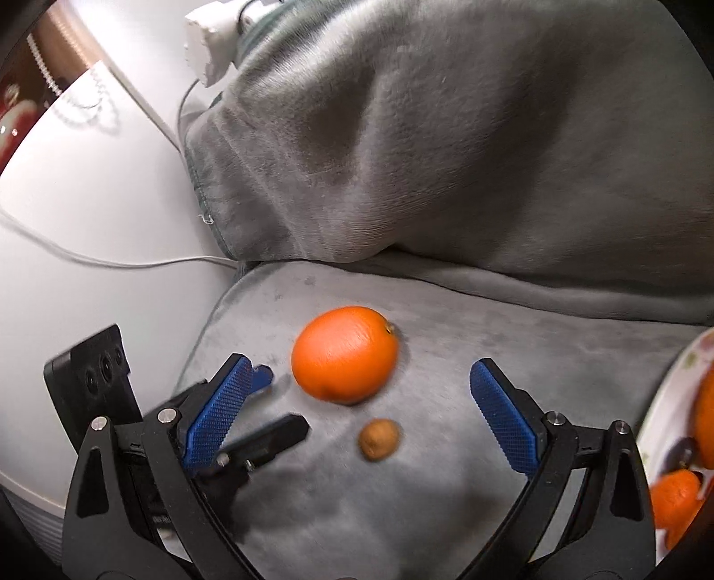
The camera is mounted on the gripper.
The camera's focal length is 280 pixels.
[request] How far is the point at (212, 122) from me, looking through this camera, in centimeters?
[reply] approximately 19.1 centimeters
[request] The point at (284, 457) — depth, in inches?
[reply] approximately 7.2 inches
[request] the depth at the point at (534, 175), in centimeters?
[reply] approximately 10.6 centimeters
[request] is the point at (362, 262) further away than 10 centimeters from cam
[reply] yes
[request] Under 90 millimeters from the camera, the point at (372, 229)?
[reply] no
